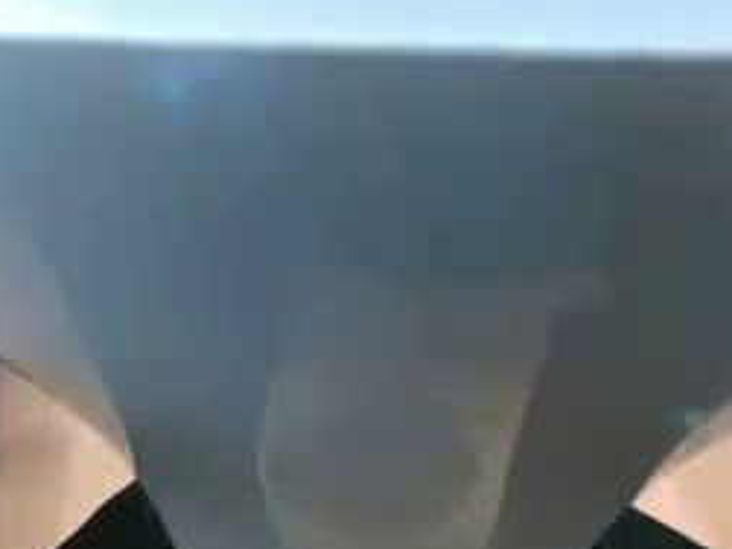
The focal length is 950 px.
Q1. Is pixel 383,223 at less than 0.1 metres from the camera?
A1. yes

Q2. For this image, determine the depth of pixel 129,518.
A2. 0.08 metres

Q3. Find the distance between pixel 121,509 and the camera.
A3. 0.09 metres

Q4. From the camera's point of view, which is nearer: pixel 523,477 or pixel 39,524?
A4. pixel 523,477

